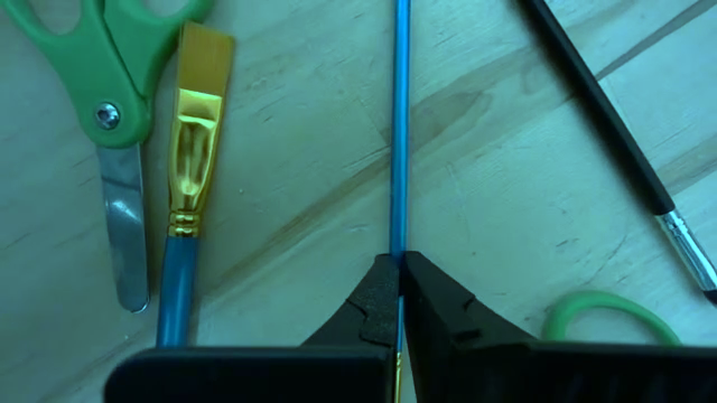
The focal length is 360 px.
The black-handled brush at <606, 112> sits 10.4 centimetres from the camera.
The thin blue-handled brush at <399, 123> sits 10.3 centimetres from the camera.
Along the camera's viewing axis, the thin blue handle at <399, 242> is 10.9 centimetres out.
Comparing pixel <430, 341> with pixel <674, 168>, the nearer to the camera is pixel <430, 341>.
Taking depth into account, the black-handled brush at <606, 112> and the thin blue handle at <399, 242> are 7.1 centimetres apart.
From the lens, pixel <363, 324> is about 6.4 centimetres away.
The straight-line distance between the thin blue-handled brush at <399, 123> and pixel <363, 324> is 6.0 centimetres.
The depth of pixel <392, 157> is 10.6 centimetres.
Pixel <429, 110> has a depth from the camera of 10.4 centimetres.
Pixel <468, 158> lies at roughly 10.7 centimetres from the camera.
